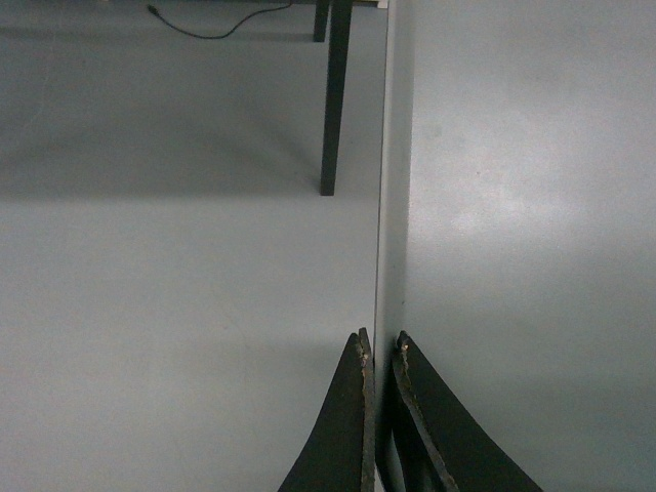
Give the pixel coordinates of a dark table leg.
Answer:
(331, 101)

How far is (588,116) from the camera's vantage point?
0.12 metres

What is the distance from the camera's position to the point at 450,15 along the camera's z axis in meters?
0.12

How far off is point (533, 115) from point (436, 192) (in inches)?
1.46

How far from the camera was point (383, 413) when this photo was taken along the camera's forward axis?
89mm

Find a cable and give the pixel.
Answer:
(208, 38)

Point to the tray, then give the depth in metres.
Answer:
[513, 206], 0.112 metres

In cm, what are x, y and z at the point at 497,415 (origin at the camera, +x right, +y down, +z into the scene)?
(3.9, 4.0, 10.1)

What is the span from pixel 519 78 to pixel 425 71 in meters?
0.03

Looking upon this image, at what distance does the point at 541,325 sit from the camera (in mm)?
105

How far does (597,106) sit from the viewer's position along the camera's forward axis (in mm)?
118

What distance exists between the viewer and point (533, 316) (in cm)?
10.6

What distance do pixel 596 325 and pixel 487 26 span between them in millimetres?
90

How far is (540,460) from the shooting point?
98mm

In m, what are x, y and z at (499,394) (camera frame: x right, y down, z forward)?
(0.040, 0.035, 0.102)

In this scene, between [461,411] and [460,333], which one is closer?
[461,411]

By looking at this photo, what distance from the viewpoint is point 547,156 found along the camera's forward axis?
0.376ft

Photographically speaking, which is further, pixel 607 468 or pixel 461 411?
pixel 607 468

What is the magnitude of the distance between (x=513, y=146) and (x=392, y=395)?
76mm

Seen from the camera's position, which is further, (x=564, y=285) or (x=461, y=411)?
(x=564, y=285)
